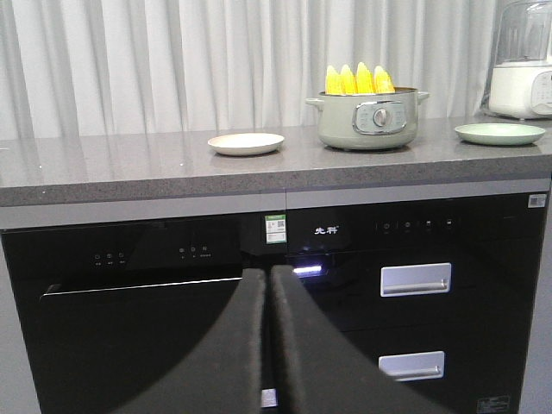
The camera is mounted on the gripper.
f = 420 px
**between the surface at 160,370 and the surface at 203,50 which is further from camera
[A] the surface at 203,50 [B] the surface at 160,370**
[A]

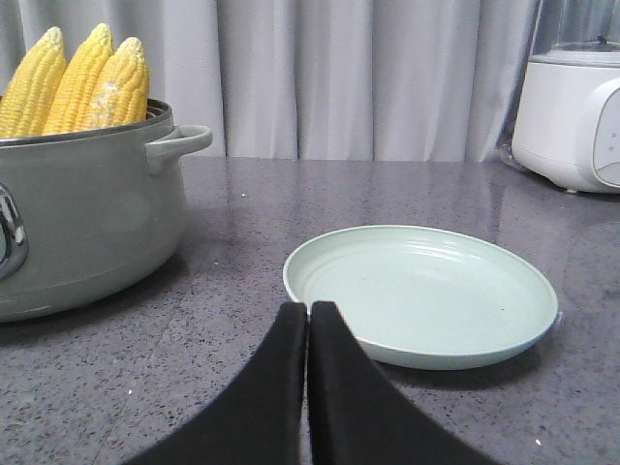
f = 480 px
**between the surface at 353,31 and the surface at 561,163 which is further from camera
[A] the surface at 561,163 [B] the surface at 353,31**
[B]

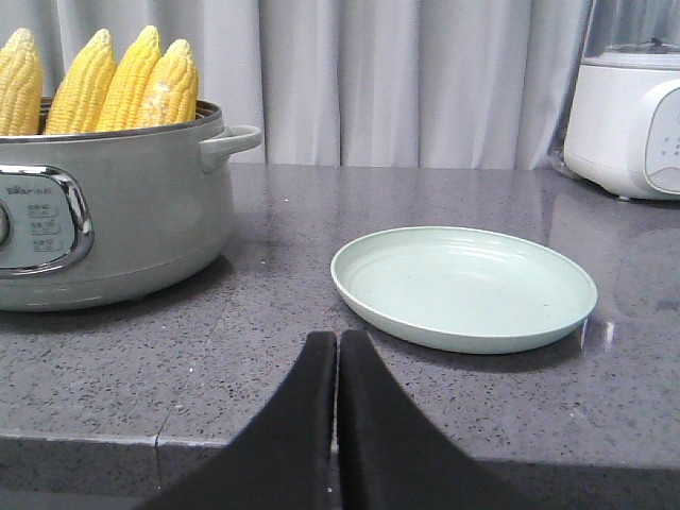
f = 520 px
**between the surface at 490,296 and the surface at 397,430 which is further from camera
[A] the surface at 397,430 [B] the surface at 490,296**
[B]

